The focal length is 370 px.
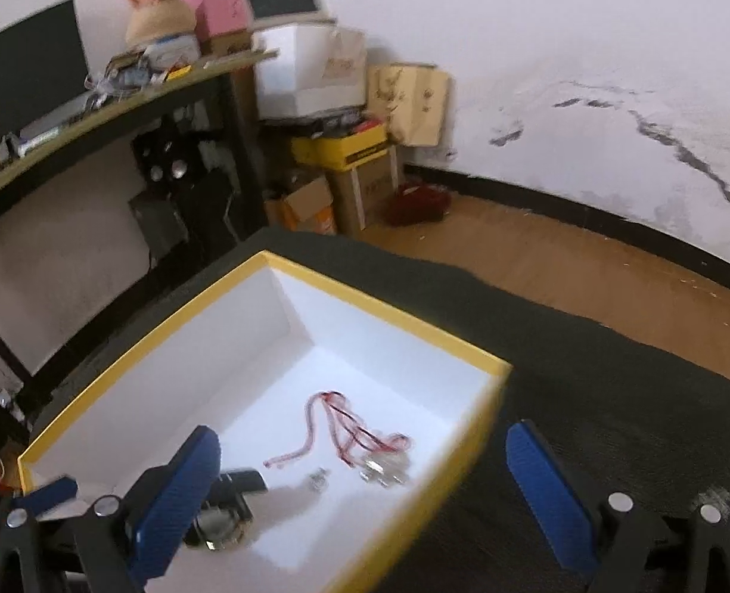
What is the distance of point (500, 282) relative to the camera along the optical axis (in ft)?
3.599

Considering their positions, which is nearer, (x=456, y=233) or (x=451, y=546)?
(x=451, y=546)

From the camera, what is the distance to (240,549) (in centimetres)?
22.1

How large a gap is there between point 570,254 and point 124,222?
1.592 meters

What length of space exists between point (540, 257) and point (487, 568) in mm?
1161

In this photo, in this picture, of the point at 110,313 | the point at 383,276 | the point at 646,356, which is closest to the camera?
the point at 646,356

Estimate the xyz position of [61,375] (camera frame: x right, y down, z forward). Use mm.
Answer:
(-1146, 264, 996)

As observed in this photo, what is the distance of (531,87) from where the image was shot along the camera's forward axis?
1.094 m

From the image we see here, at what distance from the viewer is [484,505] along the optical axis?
23.2 centimetres

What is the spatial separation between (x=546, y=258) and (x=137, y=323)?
3.975 ft

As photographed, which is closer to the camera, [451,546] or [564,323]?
[451,546]

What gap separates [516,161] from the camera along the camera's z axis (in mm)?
1326

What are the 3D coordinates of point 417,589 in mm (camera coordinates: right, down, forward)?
(37, 200, 191)

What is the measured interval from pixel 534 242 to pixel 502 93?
1.957 feet

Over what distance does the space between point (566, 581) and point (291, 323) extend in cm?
35.4

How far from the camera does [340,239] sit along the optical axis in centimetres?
55.0

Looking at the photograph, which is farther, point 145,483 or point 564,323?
point 564,323

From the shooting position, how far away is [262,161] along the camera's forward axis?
1377 millimetres

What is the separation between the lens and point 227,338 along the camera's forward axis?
0.330m

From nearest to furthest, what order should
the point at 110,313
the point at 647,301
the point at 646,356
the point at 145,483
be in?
1. the point at 145,483
2. the point at 646,356
3. the point at 647,301
4. the point at 110,313

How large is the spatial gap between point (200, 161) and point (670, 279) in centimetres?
164.4

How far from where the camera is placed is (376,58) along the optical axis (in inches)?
54.11

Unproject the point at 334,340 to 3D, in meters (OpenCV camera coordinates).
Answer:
(-0.028, 0.041, 0.339)
